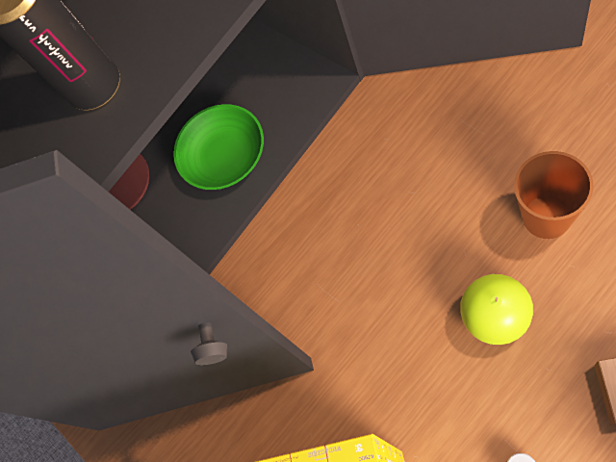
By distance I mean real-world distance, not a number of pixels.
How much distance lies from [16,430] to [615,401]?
150.0 centimetres

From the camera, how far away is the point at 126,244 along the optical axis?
1.302 ft

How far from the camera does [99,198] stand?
0.35 metres

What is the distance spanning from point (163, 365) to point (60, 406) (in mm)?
126

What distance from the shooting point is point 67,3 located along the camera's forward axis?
69.4 cm

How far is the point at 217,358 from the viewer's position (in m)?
0.54

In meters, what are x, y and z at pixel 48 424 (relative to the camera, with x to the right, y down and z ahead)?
(-0.623, 0.466, 1.737)

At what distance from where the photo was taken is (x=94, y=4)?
2.249ft

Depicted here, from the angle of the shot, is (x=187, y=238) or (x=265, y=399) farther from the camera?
(x=187, y=238)

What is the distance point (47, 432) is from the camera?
1731 mm

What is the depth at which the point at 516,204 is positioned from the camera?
31.23 inches

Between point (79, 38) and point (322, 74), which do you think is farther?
point (322, 74)

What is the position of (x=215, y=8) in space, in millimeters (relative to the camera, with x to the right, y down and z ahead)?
(-83, -200, 650)

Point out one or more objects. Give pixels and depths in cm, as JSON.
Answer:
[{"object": "cup", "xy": [551, 192], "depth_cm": 77.7}]

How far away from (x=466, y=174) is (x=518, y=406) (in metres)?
0.26

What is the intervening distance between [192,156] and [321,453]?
1.481 feet

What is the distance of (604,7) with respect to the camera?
2.793 feet

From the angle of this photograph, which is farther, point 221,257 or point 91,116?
point 221,257
